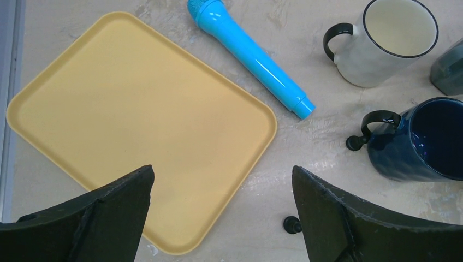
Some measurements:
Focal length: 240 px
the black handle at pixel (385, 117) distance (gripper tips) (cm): 20.5
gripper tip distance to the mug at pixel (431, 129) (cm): 29.6
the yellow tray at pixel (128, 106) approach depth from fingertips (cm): 16.0
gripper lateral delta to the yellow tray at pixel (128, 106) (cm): 13.8 left
